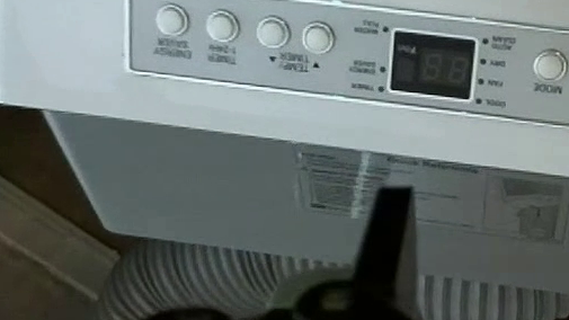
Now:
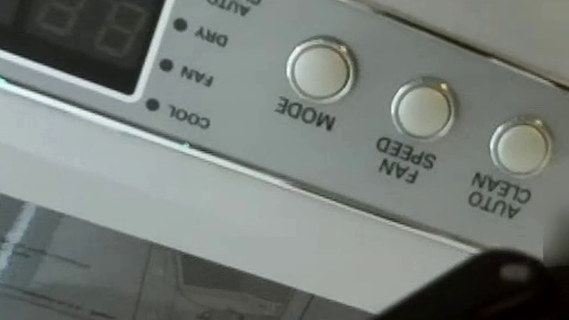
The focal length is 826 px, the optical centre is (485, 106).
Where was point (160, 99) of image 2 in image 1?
[481, 98]
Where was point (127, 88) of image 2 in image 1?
[466, 96]
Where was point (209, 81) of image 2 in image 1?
[500, 84]
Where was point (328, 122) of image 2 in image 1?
[558, 89]
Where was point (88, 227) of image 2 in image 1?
[454, 175]
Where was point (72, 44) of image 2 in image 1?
[439, 82]
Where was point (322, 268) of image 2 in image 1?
out of view
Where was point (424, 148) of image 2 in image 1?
out of view
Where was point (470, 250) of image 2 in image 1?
out of view
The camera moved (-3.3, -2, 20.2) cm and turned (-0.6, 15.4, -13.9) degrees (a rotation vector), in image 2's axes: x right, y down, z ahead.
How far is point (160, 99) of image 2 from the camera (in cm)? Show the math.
Match in image 1: (481, 98)
Lens distortion: small
Without the rotation = (481, 98) rotated by (0.6, -15.4, 13.9) degrees = (259, 61)
Shift in x = 259 - 160 = 99 px
Pixels from centre = 259 - 485 = -226 px
Depth = (focal length * move right - pixels from centre * move ahead) / shift = (826 * (-3.3) - (-226) * 20.2) / 99 = (-2725.8 - (-4565.2)) / 99 = 1839.4 / 99 = 18.6 cm
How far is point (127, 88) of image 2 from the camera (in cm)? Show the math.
Match in image 1: (466, 96)
Lens distortion: small
Without the rotation = (466, 96) rotated by (0.6, -15.4, 13.9) degrees = (243, 55)
Shift in x = 243 - 127 = 116 px
Pixels from centre = 243 - 485 = -242 px
Depth = (focal length * move right - pixels from centre * move ahead) / shift = (826 * (-3.3) - (-242) * 20.2) / 116 = (-2725.8 - (-4888.4)) / 116 = 2162.6 / 116 = 18.6 cm
